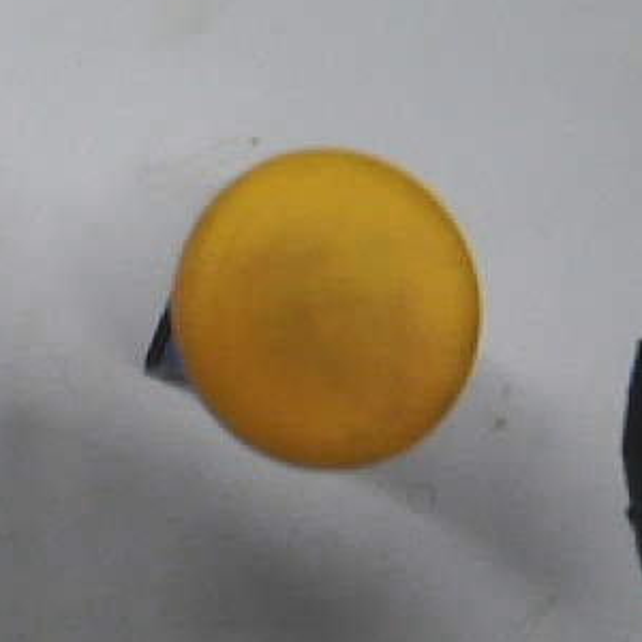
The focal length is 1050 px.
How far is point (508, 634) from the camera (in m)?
0.195
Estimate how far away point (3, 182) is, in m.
0.202
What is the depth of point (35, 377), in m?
0.196
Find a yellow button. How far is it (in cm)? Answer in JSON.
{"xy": [326, 298], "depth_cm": 12.8}
